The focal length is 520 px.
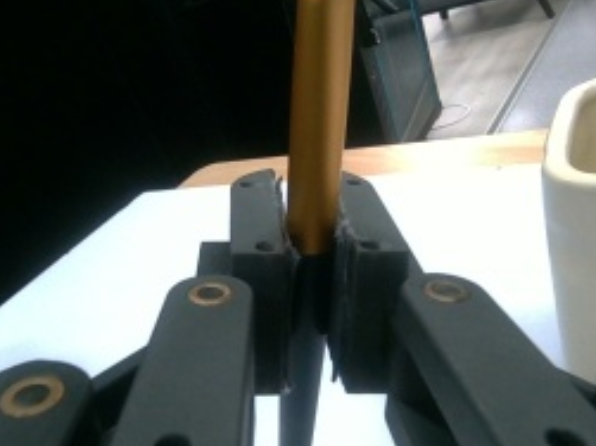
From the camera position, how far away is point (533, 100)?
81.72 inches

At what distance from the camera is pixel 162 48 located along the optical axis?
1.422 m

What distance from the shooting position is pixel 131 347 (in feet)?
1.119

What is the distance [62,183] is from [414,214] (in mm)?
1067

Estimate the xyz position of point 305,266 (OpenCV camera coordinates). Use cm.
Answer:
(0.1, 0.8, 9.5)

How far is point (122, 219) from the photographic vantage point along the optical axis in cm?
54.4

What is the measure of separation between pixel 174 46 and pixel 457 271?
1277 millimetres

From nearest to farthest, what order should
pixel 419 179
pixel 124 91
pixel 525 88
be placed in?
pixel 419 179
pixel 124 91
pixel 525 88

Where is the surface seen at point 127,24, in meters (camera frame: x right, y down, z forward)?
(-0.457, -0.529, 1.349)

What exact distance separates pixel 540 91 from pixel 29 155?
190.5 cm

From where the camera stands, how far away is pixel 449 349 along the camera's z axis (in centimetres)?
6.4

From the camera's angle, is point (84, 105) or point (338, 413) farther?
point (84, 105)

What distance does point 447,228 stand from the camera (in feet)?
1.115

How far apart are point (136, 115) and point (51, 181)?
313mm

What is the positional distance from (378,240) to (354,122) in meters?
1.527

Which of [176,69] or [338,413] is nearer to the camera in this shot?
[338,413]

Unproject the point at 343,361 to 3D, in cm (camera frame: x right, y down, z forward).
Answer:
(0.7, 2.3, 8.7)

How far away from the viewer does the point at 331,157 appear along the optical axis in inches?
3.53

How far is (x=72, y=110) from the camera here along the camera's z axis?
48.38 inches

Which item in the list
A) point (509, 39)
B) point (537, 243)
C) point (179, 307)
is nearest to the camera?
point (179, 307)

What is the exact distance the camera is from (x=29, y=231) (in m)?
1.143

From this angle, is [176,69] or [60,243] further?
[176,69]

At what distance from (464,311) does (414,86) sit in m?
1.908
